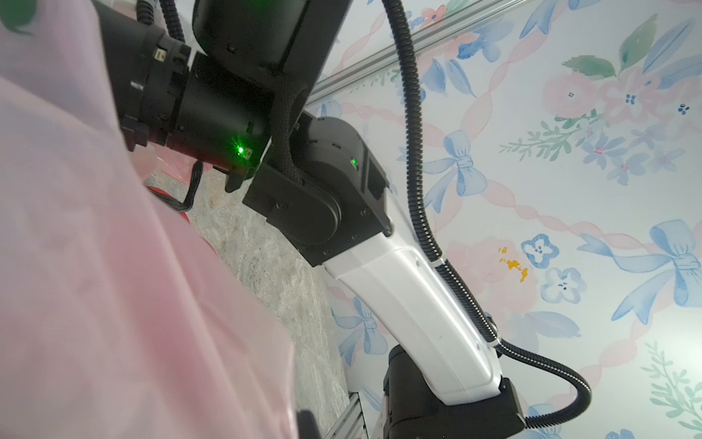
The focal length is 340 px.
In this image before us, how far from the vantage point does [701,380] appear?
67.1 cm

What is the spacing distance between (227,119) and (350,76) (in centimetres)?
76.3

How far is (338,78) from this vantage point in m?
0.891

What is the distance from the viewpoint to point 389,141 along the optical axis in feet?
2.858

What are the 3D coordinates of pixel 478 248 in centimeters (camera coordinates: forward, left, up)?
(79.5, -27.0, -6.2)

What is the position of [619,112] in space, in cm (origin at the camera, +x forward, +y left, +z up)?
(74.0, -50.0, 18.7)

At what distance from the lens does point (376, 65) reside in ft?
2.851

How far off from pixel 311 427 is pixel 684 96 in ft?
2.968

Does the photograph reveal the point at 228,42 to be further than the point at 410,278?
No

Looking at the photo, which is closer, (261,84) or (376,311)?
(261,84)

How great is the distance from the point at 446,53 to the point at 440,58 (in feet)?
0.051

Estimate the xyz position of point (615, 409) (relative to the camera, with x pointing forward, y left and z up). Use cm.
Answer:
(70.2, -48.4, -33.3)

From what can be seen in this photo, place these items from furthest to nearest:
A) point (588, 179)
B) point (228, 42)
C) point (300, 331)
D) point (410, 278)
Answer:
point (588, 179) > point (300, 331) > point (410, 278) > point (228, 42)

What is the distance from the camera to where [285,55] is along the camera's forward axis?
6.53 inches

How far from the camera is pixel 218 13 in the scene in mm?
152

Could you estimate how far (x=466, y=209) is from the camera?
80.8 centimetres

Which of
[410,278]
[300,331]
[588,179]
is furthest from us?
[588,179]

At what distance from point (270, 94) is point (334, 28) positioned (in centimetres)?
4.9

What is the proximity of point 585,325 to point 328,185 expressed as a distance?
72.8cm

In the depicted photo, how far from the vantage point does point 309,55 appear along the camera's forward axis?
0.550 feet

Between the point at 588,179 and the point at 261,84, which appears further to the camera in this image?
the point at 588,179

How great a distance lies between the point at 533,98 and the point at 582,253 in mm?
310

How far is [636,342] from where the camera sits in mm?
699
